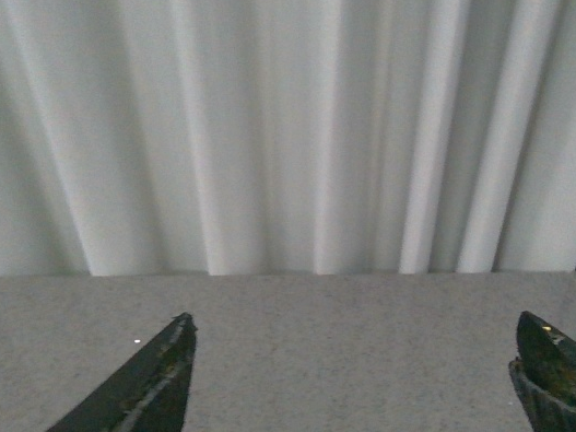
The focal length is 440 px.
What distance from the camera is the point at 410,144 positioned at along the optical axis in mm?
521

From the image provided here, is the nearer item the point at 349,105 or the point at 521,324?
the point at 521,324

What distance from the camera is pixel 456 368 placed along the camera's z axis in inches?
17.54

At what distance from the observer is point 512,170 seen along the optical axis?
0.513m

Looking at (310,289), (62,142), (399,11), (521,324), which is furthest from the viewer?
(310,289)

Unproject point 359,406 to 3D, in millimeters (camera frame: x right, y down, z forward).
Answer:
(68, 182, 409)

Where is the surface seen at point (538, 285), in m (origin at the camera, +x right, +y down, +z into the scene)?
(0.334, 0.093, 0.561)

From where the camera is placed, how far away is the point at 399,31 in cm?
47.2

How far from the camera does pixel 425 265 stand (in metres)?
0.591

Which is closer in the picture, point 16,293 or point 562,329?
point 562,329

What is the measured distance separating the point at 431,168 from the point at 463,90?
3.77 inches

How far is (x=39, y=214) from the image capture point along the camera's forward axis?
0.593 meters

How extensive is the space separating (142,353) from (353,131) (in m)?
0.451

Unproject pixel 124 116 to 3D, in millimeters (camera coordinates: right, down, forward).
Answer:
(-189, -115, 516)

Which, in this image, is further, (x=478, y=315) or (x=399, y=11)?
(x=478, y=315)

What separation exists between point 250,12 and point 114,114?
0.193 m

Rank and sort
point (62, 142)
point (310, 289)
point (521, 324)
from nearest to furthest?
1. point (521, 324)
2. point (62, 142)
3. point (310, 289)

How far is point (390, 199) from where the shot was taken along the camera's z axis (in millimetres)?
563

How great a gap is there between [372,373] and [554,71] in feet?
1.293

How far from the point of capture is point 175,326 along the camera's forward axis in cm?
9.2

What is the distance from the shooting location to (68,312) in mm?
539

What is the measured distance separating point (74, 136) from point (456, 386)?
19.33 inches

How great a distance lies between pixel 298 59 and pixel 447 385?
0.378 m
